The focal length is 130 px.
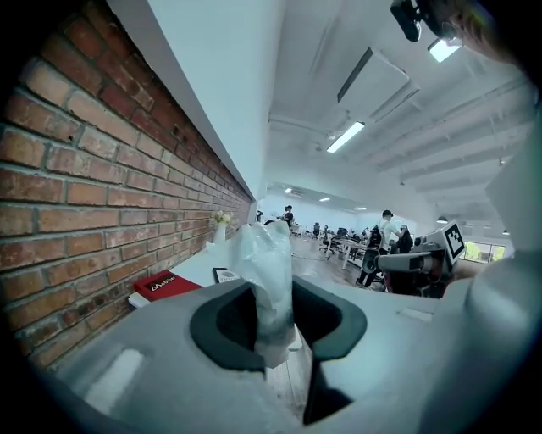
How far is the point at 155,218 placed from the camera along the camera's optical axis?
15.62 inches

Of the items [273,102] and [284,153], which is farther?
[284,153]

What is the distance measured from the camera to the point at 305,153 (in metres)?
3.499

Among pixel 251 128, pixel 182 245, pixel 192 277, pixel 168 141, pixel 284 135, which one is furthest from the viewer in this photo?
pixel 284 135

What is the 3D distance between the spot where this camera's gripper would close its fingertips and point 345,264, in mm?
3941

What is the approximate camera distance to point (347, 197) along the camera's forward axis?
3700 millimetres

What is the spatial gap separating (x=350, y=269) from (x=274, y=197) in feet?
11.489

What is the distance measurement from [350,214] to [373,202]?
1.114m

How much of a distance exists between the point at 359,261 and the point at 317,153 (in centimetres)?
385.6

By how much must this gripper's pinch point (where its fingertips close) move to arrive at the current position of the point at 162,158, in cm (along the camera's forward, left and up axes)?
(25.5, 42.0, 26.7)

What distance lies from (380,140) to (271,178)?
301.6cm

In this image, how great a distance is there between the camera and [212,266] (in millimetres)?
695

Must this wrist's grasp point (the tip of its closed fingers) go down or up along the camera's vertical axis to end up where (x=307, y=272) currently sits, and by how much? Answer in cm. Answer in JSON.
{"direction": "down", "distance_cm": 126.2}

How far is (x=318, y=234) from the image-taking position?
482.1 centimetres

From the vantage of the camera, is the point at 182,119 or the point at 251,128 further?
the point at 251,128

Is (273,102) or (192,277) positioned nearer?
(192,277)

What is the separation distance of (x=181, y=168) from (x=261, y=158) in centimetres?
201.9

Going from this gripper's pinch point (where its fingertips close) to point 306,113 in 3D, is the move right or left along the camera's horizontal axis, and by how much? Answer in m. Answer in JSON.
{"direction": "right", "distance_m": 0.656}

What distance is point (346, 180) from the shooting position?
3619mm

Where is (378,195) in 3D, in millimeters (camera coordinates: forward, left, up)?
(3657, -3685, 691)

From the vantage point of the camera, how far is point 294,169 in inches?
140.59

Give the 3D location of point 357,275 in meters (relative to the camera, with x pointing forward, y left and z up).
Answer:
(2.773, -2.207, -1.576)

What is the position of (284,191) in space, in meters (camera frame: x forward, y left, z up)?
(4.729, -0.461, 0.876)

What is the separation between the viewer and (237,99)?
21.64 inches

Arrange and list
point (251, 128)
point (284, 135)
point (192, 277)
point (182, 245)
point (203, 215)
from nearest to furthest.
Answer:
point (192, 277)
point (182, 245)
point (203, 215)
point (251, 128)
point (284, 135)

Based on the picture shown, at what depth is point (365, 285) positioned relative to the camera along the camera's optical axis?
211.9 cm

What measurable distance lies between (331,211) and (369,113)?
12.639 ft
